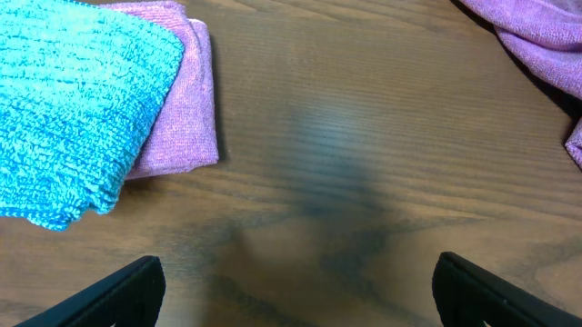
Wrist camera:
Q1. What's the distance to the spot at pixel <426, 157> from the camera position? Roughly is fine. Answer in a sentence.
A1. From the lens, the spot at pixel <426, 157> is about 21 centimetres away.

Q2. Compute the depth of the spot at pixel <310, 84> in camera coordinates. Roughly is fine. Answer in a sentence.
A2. Looking through the camera, the spot at pixel <310, 84> is about 23 centimetres away.

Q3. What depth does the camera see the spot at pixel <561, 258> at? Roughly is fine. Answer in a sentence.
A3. The spot at pixel <561, 258> has a depth from the camera of 18 centimetres.

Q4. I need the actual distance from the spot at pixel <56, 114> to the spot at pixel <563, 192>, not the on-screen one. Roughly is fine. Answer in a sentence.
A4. distance from the spot at pixel <56, 114> to the spot at pixel <563, 192> is roughly 31 centimetres

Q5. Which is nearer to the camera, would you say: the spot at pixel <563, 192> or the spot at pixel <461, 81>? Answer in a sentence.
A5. Weighing the spot at pixel <563, 192> against the spot at pixel <461, 81> for camera distance, the nearer is the spot at pixel <563, 192>.

